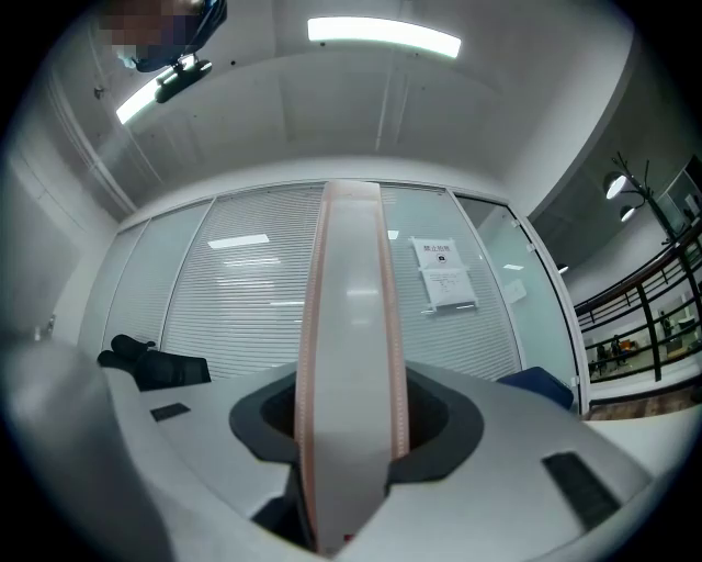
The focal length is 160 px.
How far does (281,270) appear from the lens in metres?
0.877

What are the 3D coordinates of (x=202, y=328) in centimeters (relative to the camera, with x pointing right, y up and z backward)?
(-82.2, -26.7, -69.0)

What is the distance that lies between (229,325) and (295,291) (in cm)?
39.4

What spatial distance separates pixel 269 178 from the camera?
127.3cm

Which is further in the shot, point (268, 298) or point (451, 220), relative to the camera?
point (451, 220)

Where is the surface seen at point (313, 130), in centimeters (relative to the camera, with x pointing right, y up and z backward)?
(-50.4, 183.9, -159.3)

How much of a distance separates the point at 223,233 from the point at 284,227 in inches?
19.02

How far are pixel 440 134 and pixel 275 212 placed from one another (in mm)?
2176

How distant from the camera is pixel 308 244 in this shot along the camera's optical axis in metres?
0.966

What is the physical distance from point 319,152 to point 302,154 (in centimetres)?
19.3

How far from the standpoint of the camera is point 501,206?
1.465 meters

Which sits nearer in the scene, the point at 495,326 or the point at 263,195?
the point at 495,326

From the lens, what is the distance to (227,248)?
92.6cm

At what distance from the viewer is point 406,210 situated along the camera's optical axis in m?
1.159

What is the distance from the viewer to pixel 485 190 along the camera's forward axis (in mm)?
1438

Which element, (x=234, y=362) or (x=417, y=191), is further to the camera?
(x=417, y=191)

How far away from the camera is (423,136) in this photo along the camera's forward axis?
157.6 cm

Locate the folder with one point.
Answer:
[352, 361]
